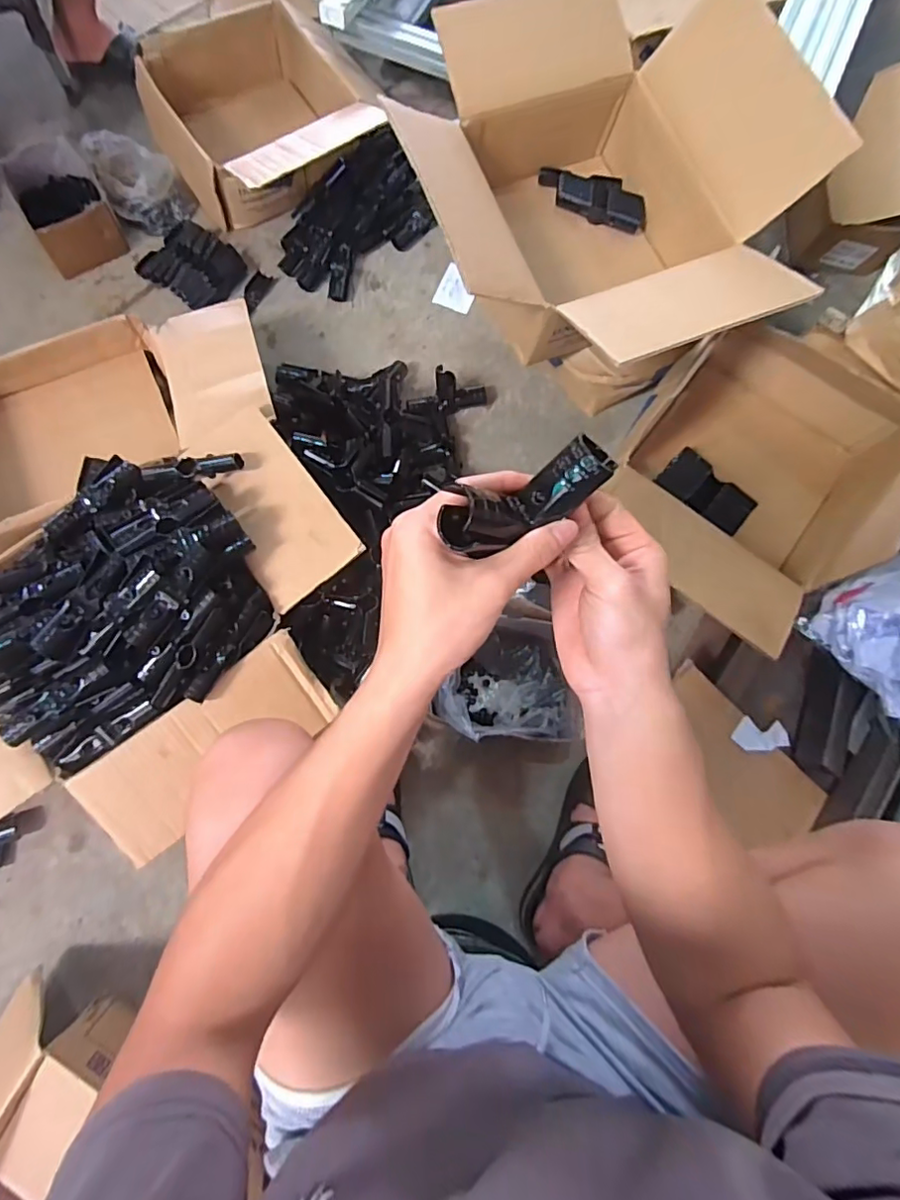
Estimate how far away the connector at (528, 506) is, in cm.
32.1
